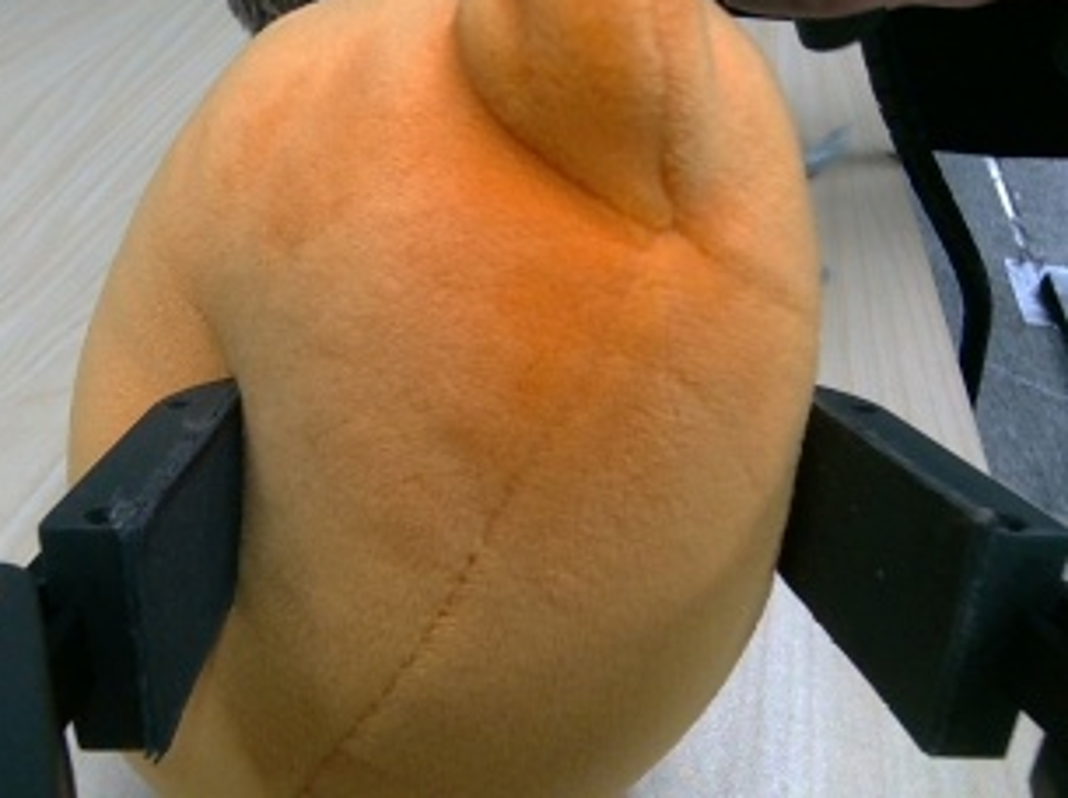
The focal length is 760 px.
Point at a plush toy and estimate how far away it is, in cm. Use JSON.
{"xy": [470, 414], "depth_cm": 7.3}
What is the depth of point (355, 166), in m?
0.076
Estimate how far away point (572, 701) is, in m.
0.076
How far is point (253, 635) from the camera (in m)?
0.086
